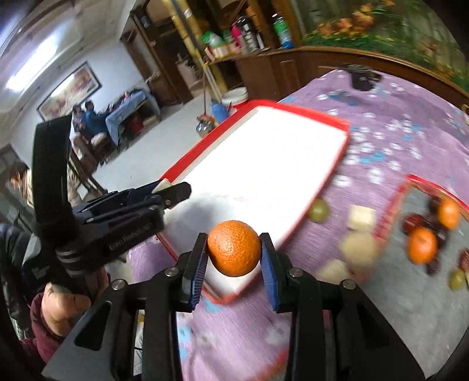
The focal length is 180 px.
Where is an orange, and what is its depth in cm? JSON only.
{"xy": [233, 242], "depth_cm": 10.5}
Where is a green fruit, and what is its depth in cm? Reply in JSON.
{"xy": [319, 210], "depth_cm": 16.9}
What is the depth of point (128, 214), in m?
0.112
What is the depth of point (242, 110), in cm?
33.0
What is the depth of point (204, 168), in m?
0.291
